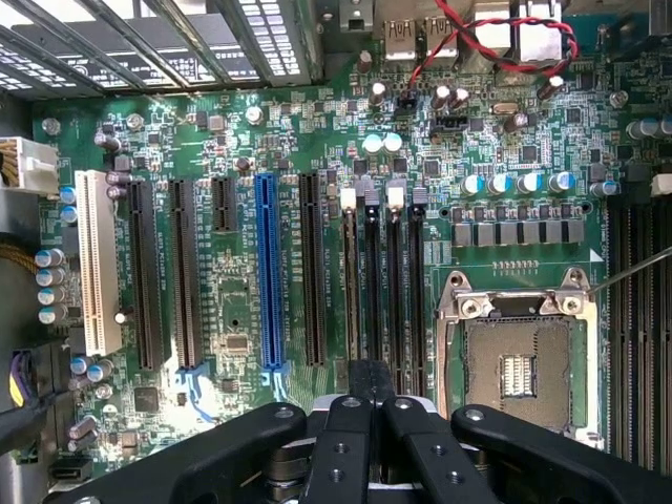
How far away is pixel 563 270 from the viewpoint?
196mm

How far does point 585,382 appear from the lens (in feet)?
0.650

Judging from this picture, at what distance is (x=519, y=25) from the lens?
0.164 metres

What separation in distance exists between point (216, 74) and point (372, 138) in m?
0.076

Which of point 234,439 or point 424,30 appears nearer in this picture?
point 234,439

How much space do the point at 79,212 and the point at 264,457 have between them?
154 millimetres

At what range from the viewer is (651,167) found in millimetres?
191

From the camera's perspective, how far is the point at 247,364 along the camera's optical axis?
205mm

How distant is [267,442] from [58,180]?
0.595ft

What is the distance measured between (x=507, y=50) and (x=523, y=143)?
44mm

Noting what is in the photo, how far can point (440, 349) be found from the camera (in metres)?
0.200

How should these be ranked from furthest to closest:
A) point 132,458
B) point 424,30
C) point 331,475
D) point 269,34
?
point 132,458
point 424,30
point 269,34
point 331,475

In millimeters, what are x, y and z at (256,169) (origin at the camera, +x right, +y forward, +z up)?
(-38, 200, 42)

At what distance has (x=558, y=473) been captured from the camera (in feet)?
0.268

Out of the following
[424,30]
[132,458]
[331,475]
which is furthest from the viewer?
[132,458]

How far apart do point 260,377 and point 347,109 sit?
0.137 meters

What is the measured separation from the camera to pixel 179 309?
198mm

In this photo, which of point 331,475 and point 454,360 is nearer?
point 331,475

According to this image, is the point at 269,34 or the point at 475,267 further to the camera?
the point at 475,267

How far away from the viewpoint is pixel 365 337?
20.0 cm

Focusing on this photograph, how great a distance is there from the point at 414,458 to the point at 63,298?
0.638ft

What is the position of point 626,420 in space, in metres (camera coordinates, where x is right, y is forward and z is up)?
(0.141, 0.197, -0.079)

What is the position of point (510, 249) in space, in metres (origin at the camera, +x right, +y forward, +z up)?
(0.084, 0.197, 0.004)
